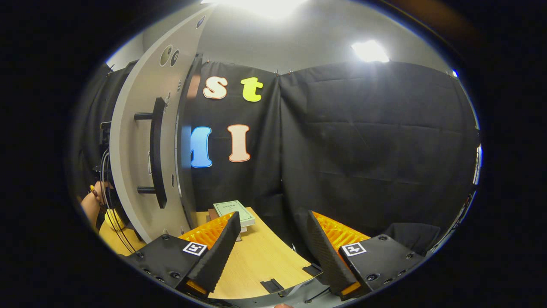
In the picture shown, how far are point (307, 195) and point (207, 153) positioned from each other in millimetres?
715

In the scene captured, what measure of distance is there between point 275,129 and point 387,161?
0.79 metres

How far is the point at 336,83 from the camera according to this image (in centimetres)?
69.5

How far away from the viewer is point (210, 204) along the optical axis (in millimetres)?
829

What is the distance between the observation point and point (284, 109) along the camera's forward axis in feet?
3.23

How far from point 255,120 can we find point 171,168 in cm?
77.4

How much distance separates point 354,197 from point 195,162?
97.0cm

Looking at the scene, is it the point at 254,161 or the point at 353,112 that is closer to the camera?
the point at 353,112

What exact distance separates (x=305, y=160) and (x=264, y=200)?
1.644 feet

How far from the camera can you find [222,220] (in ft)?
0.37

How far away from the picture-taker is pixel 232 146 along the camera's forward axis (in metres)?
0.91

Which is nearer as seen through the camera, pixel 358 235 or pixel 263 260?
pixel 358 235

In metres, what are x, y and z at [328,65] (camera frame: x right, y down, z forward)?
(0.387, -0.716, 0.714)

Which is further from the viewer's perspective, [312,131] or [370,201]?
[312,131]

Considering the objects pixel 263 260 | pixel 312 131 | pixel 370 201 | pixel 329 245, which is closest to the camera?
pixel 329 245

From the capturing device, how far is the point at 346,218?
64.0cm

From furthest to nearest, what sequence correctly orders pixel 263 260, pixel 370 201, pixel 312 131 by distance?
pixel 312 131
pixel 370 201
pixel 263 260

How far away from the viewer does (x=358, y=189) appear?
2.022 feet

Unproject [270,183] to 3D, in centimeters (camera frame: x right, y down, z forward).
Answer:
(-2.5, 25.9, 102.0)

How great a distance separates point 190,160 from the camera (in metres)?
0.61

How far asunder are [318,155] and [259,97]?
2.218 ft

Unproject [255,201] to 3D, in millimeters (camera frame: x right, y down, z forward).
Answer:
(-148, 429, 1034)

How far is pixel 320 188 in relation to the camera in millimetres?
781
